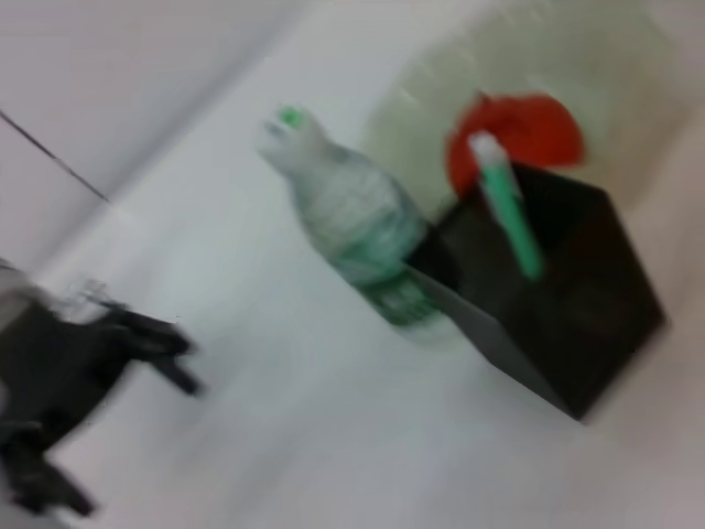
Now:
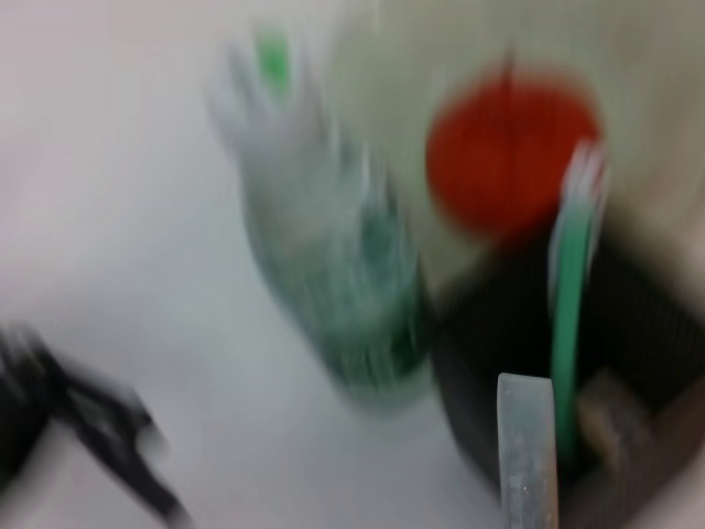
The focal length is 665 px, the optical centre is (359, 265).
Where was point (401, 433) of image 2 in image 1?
[465, 382]
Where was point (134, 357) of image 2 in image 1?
[277, 380]
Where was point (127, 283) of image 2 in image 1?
[266, 333]
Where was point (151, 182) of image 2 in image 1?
[274, 263]
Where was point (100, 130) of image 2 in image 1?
[237, 239]
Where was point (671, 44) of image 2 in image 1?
[620, 58]
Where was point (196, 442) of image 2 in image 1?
[325, 424]
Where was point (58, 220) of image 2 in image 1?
[218, 306]
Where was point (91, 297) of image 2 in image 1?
[245, 350]
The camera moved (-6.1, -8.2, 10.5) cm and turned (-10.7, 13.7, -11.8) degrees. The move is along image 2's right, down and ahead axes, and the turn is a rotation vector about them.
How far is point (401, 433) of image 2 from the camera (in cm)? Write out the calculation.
In image 1: (465, 382)
Lens distortion: small
Without the rotation = (465, 382) rotated by (10.7, -13.7, 11.8) degrees = (292, 259)
Disparity in y = 259 − 433 = -174 px
Pixels from centre = 259 − 265 = -6 px
Depth = (focal length × move down − pixels from centre × move ahead) ÷ disparity = (665 × (-8.2) − (-6) × 10.5) ÷ (-174) = (-5453 − (-63)) ÷ (-174) = -5390 ÷ (-174) = 31.0 cm
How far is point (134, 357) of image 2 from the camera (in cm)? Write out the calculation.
In image 1: (277, 380)
Lens distortion: small
Without the rotation = (277, 380) rotated by (10.7, -13.7, 11.8) degrees = (100, 221)
Disparity in y = 221 − 357 = -136 px
Pixels from centre = 221 − 265 = -44 px
Depth = (focal length × move down − pixels from centre × move ahead) ÷ disparity = (665 × (-8.2) − (-44) × 10.5) ÷ (-136) = (-5453 − (-462)) ÷ (-136) = -4991 ÷ (-136) = 36.7 cm
